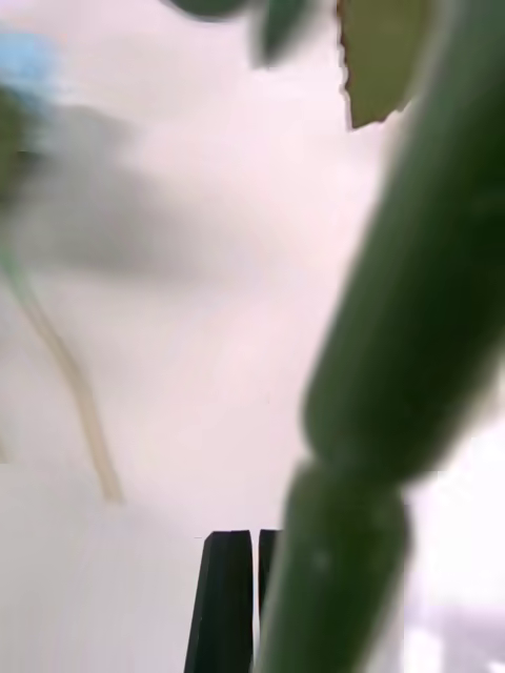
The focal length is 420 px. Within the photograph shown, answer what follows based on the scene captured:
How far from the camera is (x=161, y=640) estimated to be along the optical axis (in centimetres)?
25.3

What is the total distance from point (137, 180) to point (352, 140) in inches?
5.40

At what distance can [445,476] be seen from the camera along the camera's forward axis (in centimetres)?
20.0

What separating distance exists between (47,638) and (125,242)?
10.36 inches

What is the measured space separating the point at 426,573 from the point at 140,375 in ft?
0.659

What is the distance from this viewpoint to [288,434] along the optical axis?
0.243 m

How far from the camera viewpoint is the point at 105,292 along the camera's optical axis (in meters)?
0.269

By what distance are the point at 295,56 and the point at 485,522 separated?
11.56 inches

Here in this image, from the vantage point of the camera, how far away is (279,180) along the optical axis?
251mm

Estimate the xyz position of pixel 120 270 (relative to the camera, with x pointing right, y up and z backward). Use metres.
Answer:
(-0.082, 0.043, -0.267)

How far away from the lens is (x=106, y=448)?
26.4 cm

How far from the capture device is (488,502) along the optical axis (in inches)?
8.75

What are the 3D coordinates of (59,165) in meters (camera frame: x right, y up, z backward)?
(-0.127, 0.117, -0.279)

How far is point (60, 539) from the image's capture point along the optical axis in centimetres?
26.7

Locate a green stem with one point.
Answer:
(420, 317)
